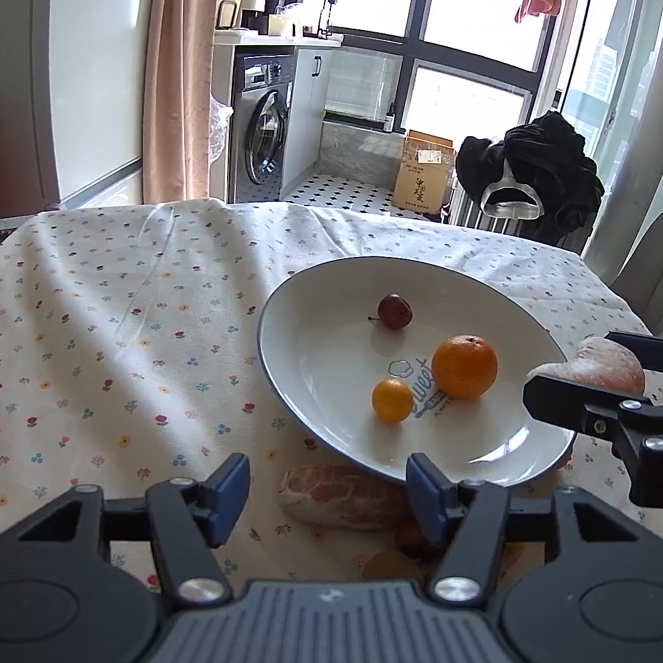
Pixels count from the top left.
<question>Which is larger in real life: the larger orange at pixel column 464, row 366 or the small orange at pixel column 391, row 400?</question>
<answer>larger orange</answer>
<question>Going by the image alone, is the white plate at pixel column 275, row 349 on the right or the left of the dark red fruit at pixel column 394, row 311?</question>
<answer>left</answer>
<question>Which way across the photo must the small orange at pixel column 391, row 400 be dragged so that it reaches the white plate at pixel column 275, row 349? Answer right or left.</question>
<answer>left</answer>
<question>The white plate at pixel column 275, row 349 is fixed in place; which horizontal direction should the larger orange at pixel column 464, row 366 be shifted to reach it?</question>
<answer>left</answer>
